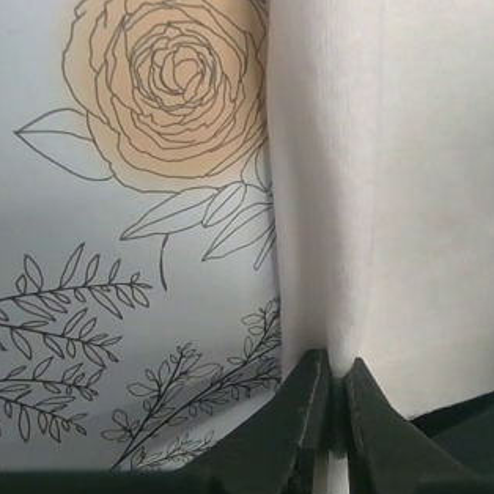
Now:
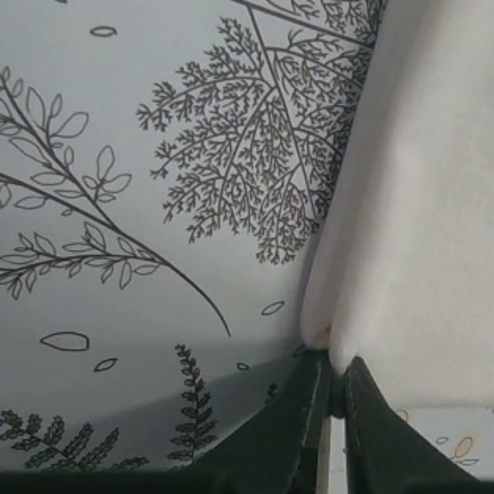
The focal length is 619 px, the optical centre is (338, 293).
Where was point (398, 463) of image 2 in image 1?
on the gripper
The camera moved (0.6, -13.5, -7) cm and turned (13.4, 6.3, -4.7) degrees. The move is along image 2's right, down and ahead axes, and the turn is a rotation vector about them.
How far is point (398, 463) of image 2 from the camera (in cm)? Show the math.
Match in image 1: it moves with the camera, so can't triangulate
Depth by eye ≈ 8.2 cm
